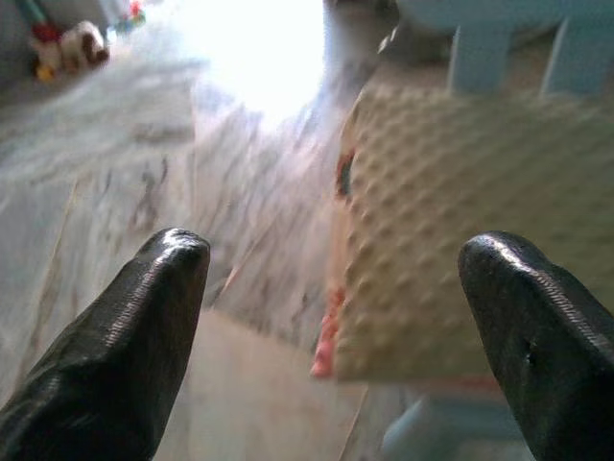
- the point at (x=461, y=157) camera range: 31.1 centimetres
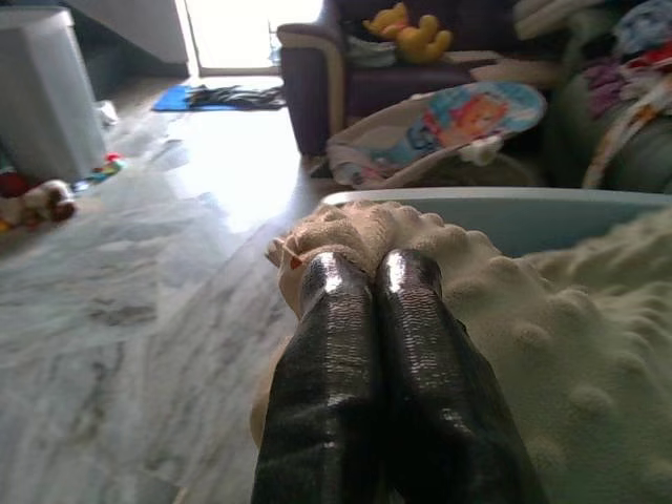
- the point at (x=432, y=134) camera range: 146.6 centimetres
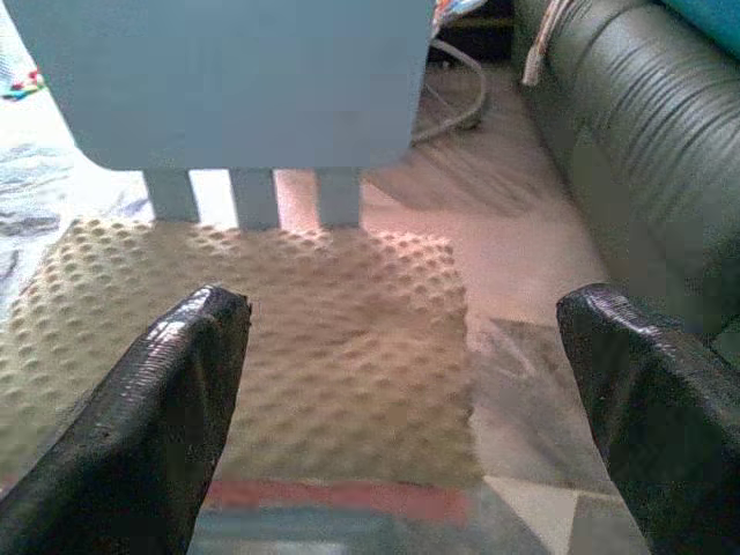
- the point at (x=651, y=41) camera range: 78.9 centimetres
